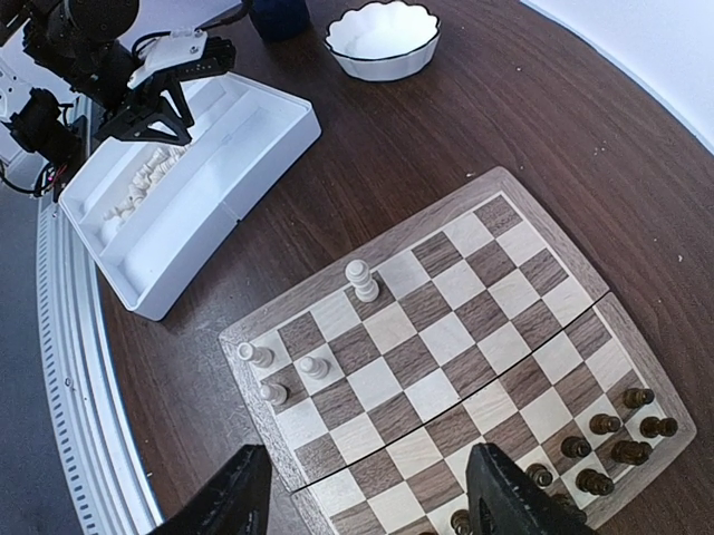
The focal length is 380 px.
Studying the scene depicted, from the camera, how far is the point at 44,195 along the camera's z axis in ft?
1.563

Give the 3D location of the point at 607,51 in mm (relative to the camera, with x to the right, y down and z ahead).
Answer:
(333, -290, 383)

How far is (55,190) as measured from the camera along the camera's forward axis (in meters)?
0.461

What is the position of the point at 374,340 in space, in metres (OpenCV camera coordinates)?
(0.009, 0.055, 0.273)

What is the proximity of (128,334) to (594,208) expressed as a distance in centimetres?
47.9

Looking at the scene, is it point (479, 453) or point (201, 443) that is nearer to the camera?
point (479, 453)

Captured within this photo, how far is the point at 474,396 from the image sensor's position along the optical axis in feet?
0.800

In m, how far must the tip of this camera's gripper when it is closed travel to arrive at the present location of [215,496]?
0.042

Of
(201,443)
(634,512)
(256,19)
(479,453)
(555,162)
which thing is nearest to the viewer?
(479,453)

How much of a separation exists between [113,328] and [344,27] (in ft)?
1.504

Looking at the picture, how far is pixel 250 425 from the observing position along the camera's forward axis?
0.942ft

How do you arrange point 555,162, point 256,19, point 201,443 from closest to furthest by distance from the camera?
point 201,443
point 555,162
point 256,19

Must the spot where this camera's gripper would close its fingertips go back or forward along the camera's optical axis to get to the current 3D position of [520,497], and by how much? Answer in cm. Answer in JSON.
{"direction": "back", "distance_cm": 2.8}

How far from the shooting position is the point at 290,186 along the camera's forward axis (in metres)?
0.372

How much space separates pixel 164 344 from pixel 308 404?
0.170 m

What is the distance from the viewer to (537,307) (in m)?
0.259

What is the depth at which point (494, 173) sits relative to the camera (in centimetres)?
30.9

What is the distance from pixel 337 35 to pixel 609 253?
0.400 m

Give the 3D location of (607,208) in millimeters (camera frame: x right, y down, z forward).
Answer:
(230, -52, 302)

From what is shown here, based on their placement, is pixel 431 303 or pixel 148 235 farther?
pixel 148 235

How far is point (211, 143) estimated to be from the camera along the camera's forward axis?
39.9cm

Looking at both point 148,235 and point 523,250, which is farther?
point 148,235

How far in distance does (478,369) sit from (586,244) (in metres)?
0.154

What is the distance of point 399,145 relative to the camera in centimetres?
36.8

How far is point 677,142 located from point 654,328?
23.3 cm

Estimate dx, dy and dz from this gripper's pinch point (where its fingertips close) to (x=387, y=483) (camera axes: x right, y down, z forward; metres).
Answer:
(0.016, 0.096, 0.138)

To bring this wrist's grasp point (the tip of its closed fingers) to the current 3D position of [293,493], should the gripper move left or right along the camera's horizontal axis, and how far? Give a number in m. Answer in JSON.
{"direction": "left", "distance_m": 0.052}
